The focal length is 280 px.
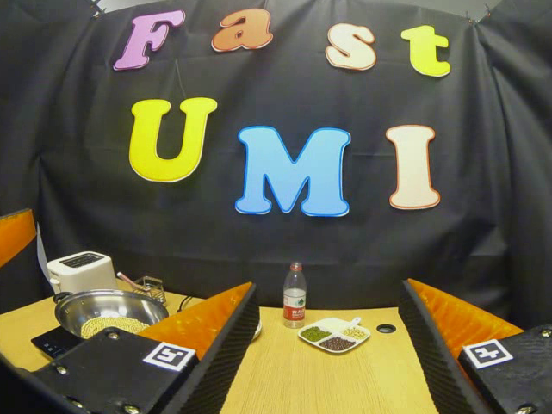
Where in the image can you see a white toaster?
[80, 271]

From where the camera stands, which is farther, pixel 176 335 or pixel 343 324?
pixel 343 324

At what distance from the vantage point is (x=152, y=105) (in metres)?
0.885

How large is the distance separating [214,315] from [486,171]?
0.891 m

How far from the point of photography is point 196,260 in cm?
88.0

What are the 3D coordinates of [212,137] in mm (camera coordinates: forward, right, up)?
(873, -218, 254)

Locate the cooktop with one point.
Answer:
(51, 345)

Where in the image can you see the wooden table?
(315, 409)

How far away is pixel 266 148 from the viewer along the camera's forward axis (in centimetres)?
84.3

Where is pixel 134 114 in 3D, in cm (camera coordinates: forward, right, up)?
(88.7, -55.0, 36.7)

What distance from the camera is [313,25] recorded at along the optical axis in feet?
2.687

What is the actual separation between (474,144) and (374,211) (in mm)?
427

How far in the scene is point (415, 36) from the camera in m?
0.742

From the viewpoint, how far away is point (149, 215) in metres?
0.902

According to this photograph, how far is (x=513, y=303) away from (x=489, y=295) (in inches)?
3.86

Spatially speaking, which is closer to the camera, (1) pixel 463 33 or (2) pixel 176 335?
(2) pixel 176 335

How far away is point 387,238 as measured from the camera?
77.8 centimetres

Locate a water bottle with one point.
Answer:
(294, 295)

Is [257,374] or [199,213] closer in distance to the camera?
[257,374]

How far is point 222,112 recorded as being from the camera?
0.870m

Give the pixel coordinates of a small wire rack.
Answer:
(147, 285)

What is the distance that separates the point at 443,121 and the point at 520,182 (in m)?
0.341
